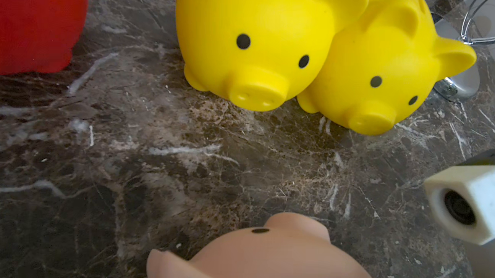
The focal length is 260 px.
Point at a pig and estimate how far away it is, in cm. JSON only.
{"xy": [262, 6], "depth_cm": 12.5}
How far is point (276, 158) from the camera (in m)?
0.208
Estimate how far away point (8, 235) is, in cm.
12.3
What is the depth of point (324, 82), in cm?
19.0
